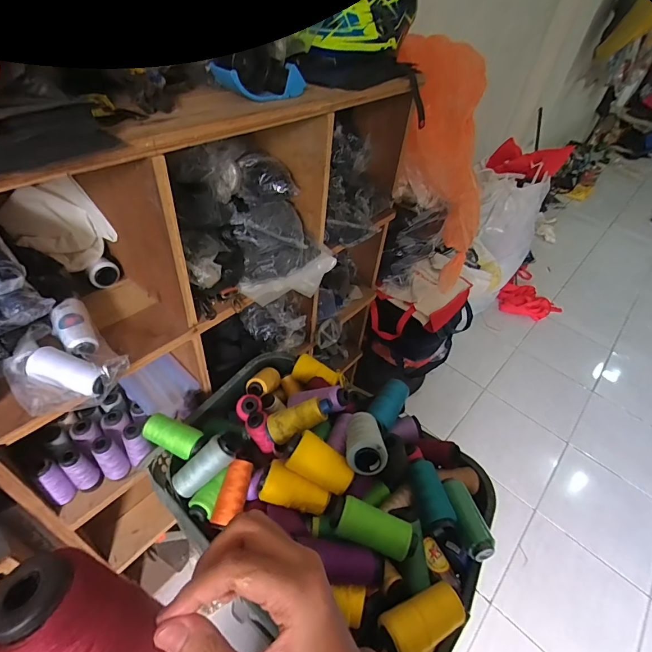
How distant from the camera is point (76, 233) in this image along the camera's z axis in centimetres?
69.6

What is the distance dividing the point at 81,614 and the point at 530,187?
63.46 inches

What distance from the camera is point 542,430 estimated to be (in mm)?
1689

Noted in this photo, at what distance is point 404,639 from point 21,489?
0.624 m

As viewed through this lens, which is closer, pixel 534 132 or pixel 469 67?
pixel 469 67

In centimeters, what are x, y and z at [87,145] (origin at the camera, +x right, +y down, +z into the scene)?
(-25.8, -19.6, 41.3)

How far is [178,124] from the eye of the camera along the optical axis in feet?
1.629

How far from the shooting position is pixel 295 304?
985 mm

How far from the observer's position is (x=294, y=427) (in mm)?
643

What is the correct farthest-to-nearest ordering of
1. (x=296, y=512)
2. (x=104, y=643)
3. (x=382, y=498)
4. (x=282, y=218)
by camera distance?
(x=282, y=218) > (x=382, y=498) > (x=296, y=512) > (x=104, y=643)

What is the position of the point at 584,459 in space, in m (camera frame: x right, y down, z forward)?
(1.085, 0.561, 1.602)

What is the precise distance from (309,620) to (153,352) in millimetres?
550

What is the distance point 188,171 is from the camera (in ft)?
2.125

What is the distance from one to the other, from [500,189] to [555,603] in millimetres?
1429

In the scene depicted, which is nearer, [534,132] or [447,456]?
[447,456]

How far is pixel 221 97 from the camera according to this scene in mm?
582

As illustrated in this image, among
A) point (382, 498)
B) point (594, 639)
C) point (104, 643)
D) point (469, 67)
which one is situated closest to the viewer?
point (104, 643)

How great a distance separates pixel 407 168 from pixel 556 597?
4.700 feet

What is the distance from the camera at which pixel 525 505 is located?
4.625 feet

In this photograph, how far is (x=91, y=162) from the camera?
1.393 ft

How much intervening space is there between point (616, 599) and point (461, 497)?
1.150 metres

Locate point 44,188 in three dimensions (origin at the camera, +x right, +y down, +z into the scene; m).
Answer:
(-0.479, -0.234, 0.647)
